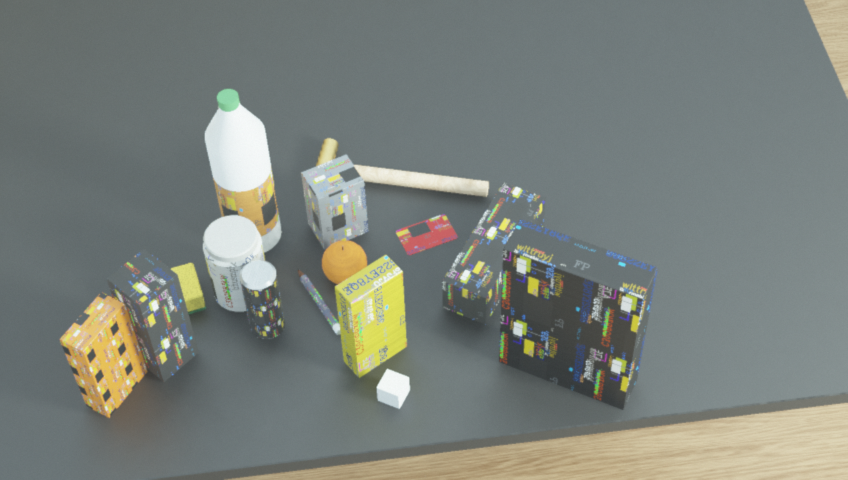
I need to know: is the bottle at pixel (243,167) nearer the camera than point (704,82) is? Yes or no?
Yes
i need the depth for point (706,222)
Around 219cm
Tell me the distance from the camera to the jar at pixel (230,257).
Around 199cm
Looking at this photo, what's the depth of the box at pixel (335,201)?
Around 209cm
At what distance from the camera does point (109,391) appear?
Around 196cm
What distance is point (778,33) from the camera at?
Around 245cm
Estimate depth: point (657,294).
Around 210cm
